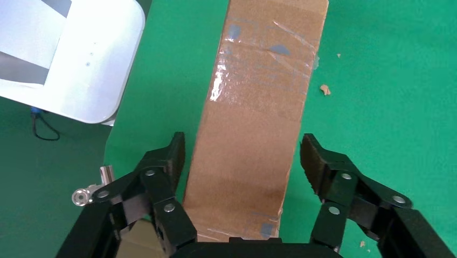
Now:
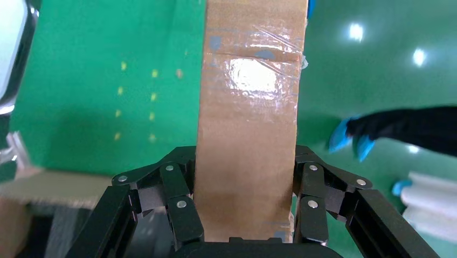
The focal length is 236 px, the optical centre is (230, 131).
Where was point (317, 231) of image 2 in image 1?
on the gripper
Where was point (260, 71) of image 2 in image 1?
moved
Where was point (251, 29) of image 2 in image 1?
moved
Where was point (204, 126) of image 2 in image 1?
moved
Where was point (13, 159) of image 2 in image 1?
hidden
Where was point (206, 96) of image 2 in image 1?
moved
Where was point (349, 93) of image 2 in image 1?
out of view
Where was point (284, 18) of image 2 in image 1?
moved
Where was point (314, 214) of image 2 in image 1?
on the gripper
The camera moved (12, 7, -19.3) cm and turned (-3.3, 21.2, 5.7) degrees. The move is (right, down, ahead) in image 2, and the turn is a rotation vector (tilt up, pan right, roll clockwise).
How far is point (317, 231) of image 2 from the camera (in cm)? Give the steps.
Same point in image 1: it moves with the camera, so can't triangulate
Depth by eye: about 8.0 cm
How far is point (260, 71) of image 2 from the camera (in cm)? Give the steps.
Same point in image 1: it moved, so can't triangulate
Depth by eye: about 11.7 cm
